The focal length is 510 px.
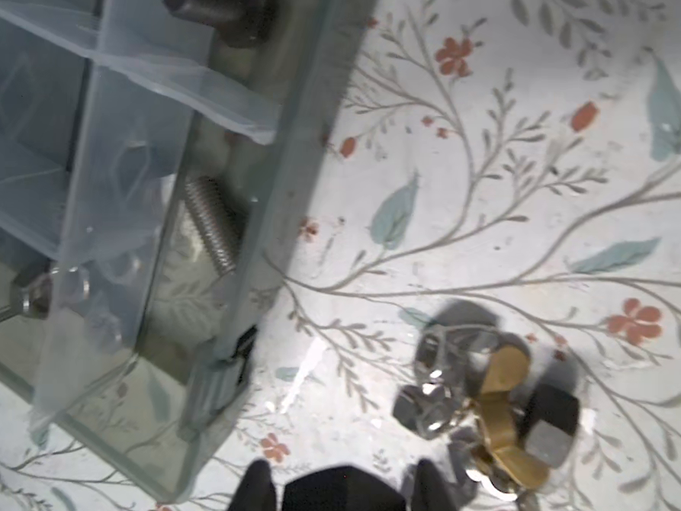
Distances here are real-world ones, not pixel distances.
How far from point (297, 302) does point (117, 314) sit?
0.080 m

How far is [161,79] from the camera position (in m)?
0.161

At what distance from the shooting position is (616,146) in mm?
166

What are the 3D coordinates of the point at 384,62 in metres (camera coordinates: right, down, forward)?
(0.016, -0.069, 0.186)

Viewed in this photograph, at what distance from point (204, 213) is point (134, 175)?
3.0 cm

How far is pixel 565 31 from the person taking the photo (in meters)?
0.162

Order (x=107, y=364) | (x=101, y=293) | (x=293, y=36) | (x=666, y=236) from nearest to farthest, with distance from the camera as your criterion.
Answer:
1. (x=666, y=236)
2. (x=293, y=36)
3. (x=101, y=293)
4. (x=107, y=364)

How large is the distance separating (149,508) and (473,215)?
233 mm

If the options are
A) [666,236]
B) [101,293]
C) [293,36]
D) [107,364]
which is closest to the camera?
[666,236]

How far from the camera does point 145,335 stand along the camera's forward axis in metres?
0.261

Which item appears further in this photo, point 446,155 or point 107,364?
point 107,364

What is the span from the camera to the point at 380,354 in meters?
0.219

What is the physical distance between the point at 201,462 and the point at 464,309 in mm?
119

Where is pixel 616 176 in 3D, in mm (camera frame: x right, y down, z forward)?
(92, -25, 169)

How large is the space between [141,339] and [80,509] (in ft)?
0.408

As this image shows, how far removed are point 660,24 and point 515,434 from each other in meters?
0.137

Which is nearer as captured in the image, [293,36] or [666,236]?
[666,236]

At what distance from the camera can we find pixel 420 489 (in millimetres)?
89

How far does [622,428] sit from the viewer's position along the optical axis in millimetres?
191

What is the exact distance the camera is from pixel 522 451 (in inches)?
7.68

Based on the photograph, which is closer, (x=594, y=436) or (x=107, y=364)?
(x=594, y=436)

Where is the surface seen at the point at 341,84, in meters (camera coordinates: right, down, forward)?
(0.000, -0.061, 0.188)

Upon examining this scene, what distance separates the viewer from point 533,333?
0.634 ft
